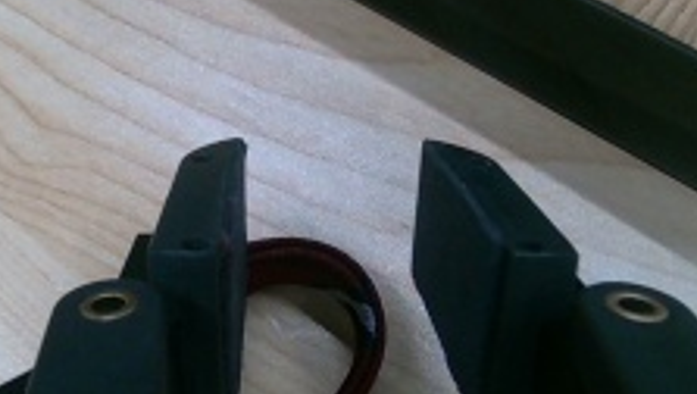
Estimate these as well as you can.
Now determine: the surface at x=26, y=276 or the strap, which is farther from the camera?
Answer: the surface at x=26, y=276
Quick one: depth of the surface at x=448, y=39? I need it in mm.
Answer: 142 millimeters
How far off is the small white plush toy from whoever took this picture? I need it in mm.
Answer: no small white plush toy in view
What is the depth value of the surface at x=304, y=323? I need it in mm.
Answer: 123 millimeters
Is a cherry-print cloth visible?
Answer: no
